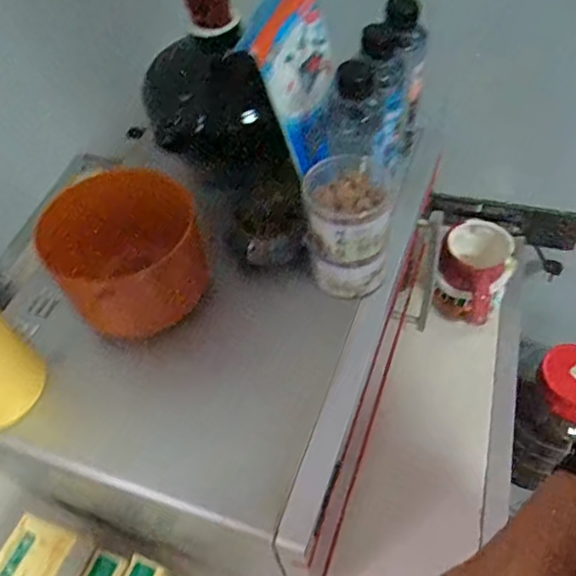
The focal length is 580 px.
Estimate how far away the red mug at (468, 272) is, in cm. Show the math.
Opposite edges: (474, 218), (474, 324)
True size ≈ 15.5 cm
Size in the image = 324 - 218 = 106 px
Depth = focal length * true size / size in the image = 580 * 15.5 / 106 = 84.8 cm
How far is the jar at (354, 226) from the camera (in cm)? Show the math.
Opposite edges: (348, 154), (348, 299)
True size ≈ 13.1 cm
Size in the image = 299 - 154 = 145 px
Depth = focal length * true size / size in the image = 580 * 13.1 / 145 = 52.4 cm
